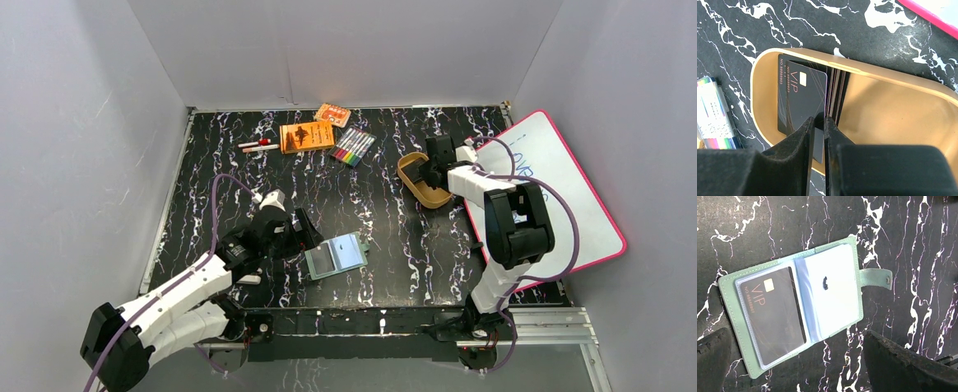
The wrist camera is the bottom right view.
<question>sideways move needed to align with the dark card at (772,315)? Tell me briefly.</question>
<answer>For the dark card at (772,315): 0.9 inches to the left.</answer>
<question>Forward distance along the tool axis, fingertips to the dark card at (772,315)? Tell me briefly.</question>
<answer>2.1 inches.</answer>
